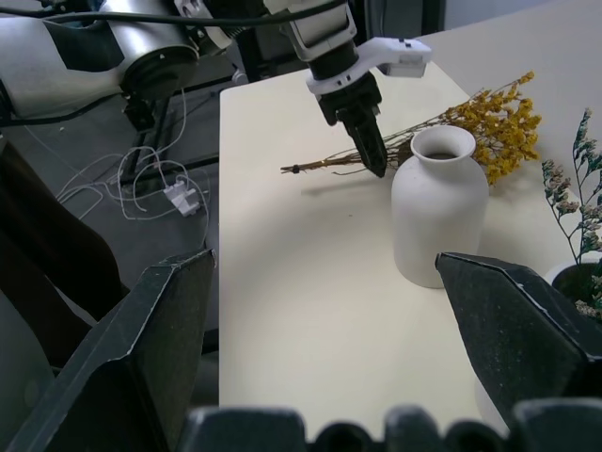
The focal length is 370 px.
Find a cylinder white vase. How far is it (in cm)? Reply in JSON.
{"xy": [439, 193], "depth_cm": 28.2}
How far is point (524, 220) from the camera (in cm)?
38.6
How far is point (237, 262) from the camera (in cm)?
42.2
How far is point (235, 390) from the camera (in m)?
0.32
